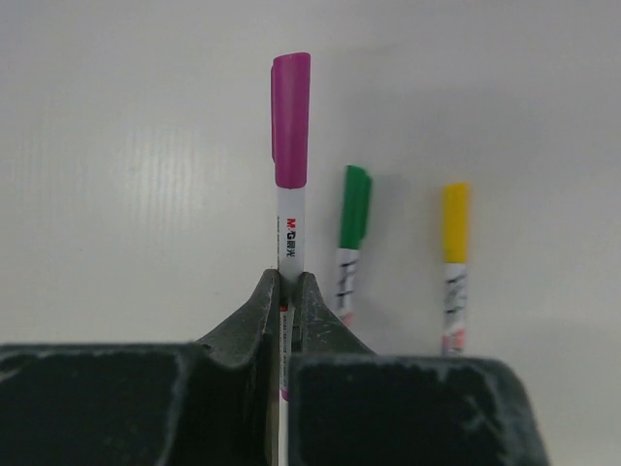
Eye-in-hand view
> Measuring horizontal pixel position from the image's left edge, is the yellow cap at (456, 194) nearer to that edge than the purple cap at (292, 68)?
No
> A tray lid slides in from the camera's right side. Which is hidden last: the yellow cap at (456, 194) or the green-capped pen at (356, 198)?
The green-capped pen
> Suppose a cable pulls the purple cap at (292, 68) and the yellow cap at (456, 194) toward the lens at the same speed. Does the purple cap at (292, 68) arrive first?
Yes
